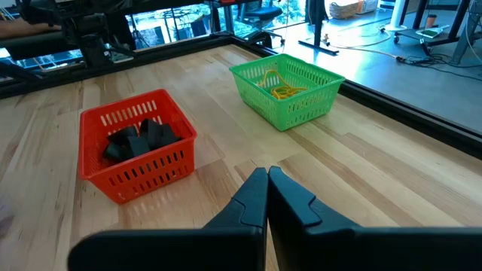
Please report the distance between the lens and the red basket at [126, 180]. Roughly is fine.
239 mm from the camera.
Looking at the green basket at [288, 112], how wide is it? Roughly is fine.
Roughly 130 mm.
Check whether the width of the red basket at [126, 180] is under 48 mm. Yes or no?
No.
Distance between the green basket at [288, 112] and the red basket at [126, 180] please
Roughly is fine.
I get 203 mm.
